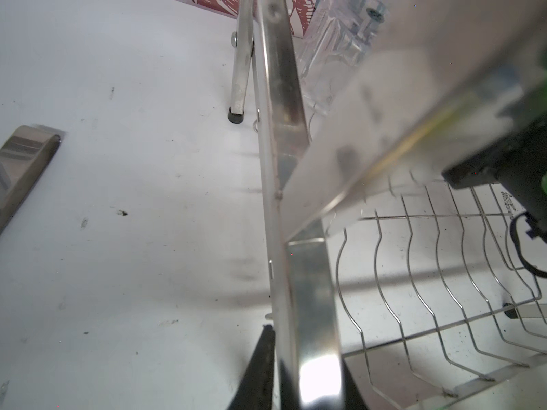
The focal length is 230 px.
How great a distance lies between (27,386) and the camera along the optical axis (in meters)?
0.15

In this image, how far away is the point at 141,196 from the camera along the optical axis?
200mm

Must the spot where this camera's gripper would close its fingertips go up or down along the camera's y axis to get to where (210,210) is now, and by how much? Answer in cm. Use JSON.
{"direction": "up", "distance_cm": 4.5}

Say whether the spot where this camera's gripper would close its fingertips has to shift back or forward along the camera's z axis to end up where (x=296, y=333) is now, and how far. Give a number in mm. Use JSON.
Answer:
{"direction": "back", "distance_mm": 44}

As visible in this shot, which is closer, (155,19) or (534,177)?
(534,177)

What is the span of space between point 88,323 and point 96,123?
0.15 m

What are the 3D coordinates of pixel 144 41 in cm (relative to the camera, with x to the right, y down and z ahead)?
(-13.4, -16.1, 25.3)

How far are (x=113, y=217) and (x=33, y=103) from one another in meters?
0.11

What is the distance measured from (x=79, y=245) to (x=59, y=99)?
123mm

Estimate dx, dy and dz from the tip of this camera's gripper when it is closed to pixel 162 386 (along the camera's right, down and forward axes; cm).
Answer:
(-8.1, 6.4, 6.9)

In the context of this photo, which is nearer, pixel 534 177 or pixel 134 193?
pixel 534 177

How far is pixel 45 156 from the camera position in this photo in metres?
0.19

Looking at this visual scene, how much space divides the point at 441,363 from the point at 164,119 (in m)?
0.34

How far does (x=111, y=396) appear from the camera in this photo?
0.513ft

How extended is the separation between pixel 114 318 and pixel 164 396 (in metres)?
0.06

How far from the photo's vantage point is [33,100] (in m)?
0.21

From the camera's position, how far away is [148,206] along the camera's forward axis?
0.20m

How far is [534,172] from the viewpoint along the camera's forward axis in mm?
113

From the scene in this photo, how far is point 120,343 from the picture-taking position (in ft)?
0.55

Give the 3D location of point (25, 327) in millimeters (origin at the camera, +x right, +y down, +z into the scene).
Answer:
(-151, 70, 159)

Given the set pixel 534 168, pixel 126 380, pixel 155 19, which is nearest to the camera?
pixel 534 168

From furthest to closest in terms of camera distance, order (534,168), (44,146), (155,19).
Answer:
(155,19) > (44,146) > (534,168)

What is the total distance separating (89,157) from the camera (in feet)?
0.66

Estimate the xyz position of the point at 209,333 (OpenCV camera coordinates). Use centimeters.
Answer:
(-4.6, 9.0, 17.9)

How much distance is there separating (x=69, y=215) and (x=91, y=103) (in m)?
0.10

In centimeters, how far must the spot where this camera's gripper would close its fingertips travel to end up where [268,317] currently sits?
9.9

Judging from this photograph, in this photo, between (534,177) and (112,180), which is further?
(112,180)
